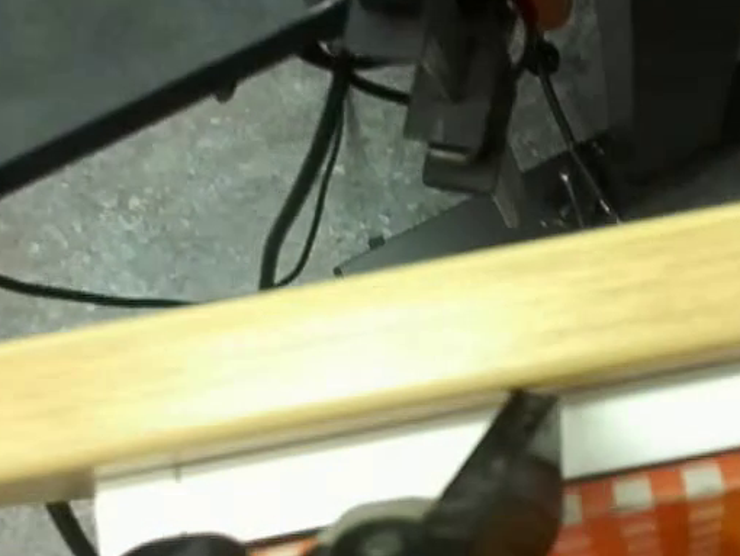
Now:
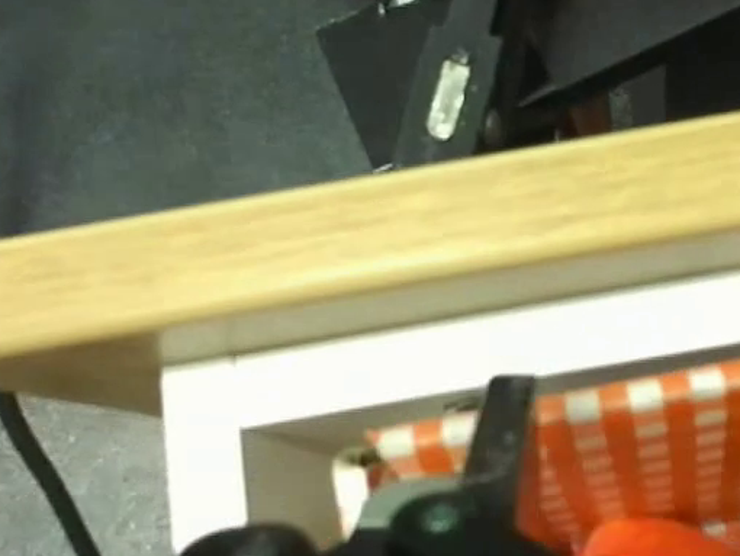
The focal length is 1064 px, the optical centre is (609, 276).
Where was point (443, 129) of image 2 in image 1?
out of view
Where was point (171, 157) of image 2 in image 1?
out of view
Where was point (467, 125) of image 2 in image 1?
out of view
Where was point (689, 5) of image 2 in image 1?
out of view
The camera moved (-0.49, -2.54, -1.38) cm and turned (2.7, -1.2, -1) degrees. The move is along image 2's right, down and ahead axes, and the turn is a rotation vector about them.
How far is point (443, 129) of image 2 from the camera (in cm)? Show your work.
In image 1: out of view, so can't triangulate
Depth by eye ~ 21.9 cm
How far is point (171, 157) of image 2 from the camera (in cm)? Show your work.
In image 1: out of view, so can't triangulate
Depth by eye ~ 26.8 cm
